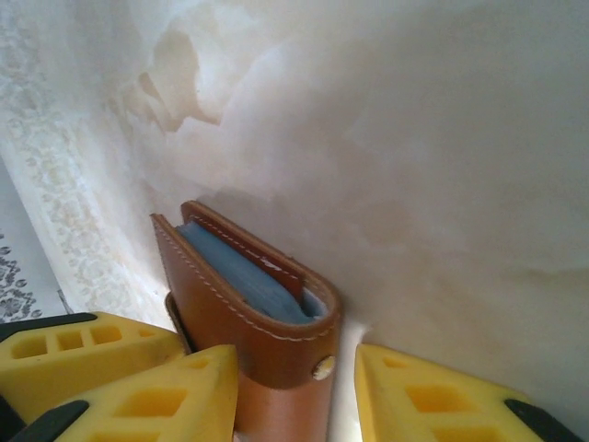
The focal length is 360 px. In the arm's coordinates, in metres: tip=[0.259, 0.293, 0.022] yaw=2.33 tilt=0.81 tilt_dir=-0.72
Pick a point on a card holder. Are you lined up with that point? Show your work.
Card holder: pixel (287, 354)
Going straight down, the gripper lands at: (297, 361)
Gap right in the image ≈ 0.005 m (as if seen from straight overhead; perspective puts the point's pixel left of the landing spot)
Gap up in the image ≈ 0.013 m
Image right, in the arm's axes = (cos(yaw), sin(yaw)) = (cos(2.33), sin(2.33)) = (-0.688, 0.725)
Image up, in the arm's axes = (-sin(yaw), cos(yaw)) = (-0.725, -0.688)
Move = gap right * image right + gap up * image up = 0.005 * (-0.688, 0.725) + 0.013 * (-0.725, -0.688) = (-0.013, -0.005) m
New position = tip + move = (0.259, 0.293) + (-0.013, -0.005) = (0.246, 0.288) m
Length of the move = sqrt((-0.013)^2 + (-0.005)^2) = 0.014 m
Lined up (within 0.02 m)? 0.014 < 0.02, so yes
